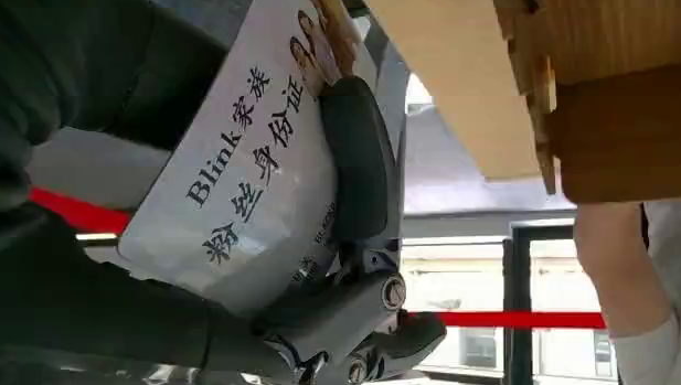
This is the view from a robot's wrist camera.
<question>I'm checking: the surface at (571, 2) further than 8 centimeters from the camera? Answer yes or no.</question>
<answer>Yes.</answer>
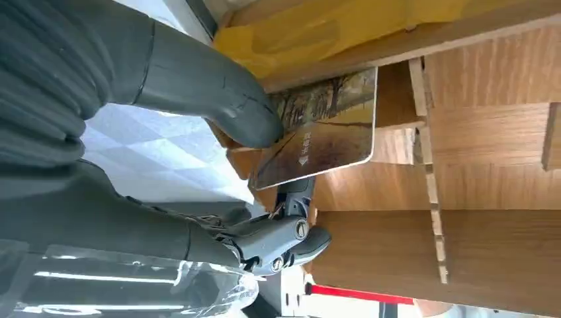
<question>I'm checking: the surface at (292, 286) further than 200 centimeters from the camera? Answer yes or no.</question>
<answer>No.</answer>
